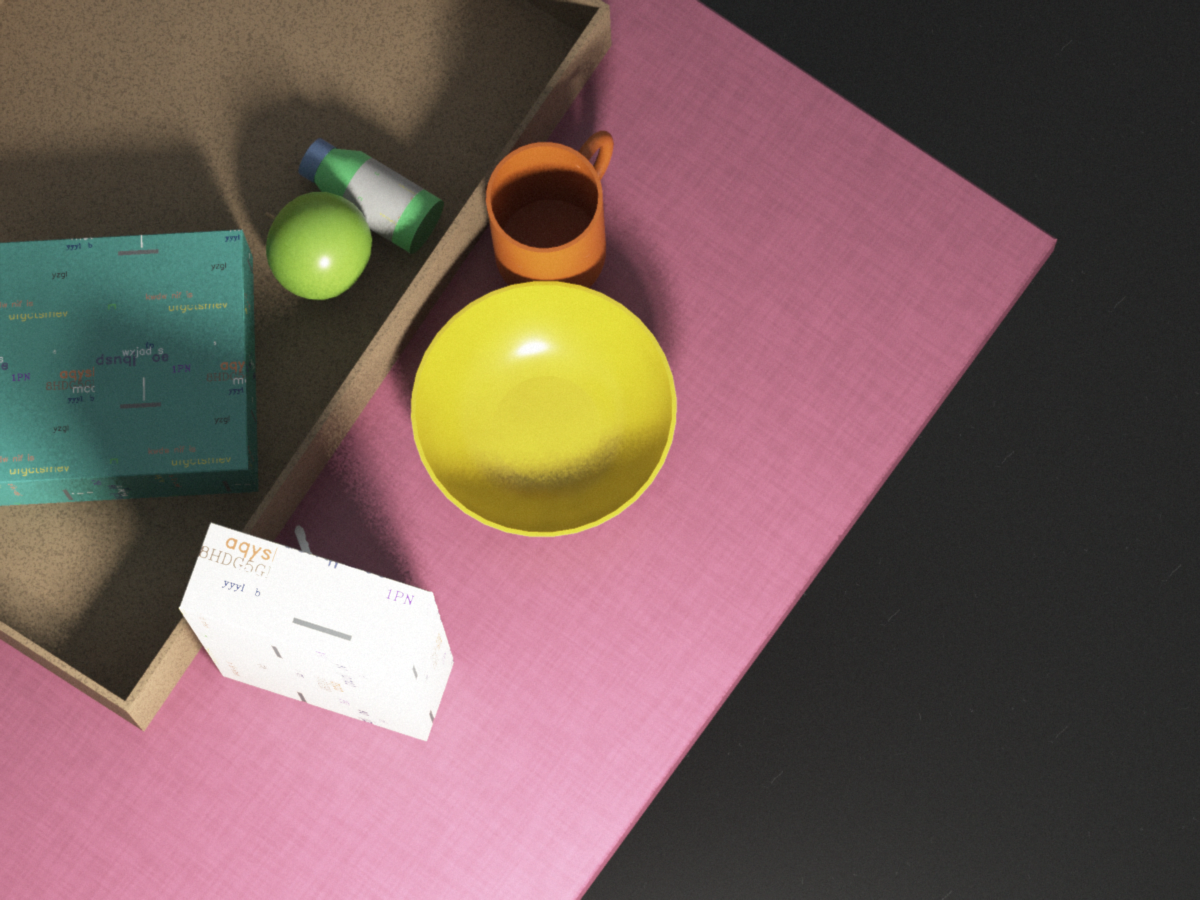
- Roughly how far is the box near 319,631 from the mug near 550,212 in the actual scene?
[A] 1.37 m [B] 0.44 m [C] 0.77 m
- B
- Roughly how far is the bowl near 543,409 from the bottle near 375,193 in the actual scene?
[A] 0.19 m [B] 0.39 m [C] 0.09 m [D] 0.05 m
- A
- Roughly how far is the spot at pixel 618,622 from the spot at pixel 139,615 in the actual scene?
[A] 0.33 m [B] 0.67 m
- A
- Roughly how far is the spot at pixel 951,55 from the spot at pixel 409,779 in the actual scene?
[A] 1.32 m [B] 1.91 m
- A
